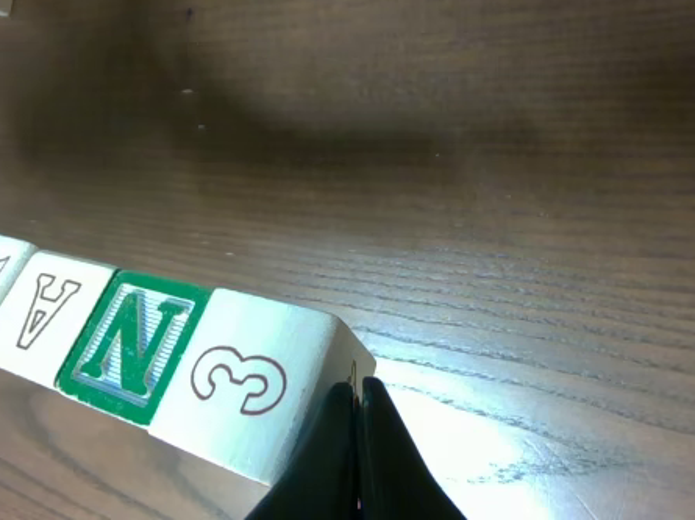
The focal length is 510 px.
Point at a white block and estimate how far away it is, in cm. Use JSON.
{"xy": [274, 350], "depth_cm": 9.4}
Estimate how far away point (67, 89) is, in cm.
25.1
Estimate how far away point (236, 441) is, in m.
0.09
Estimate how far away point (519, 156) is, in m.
0.18
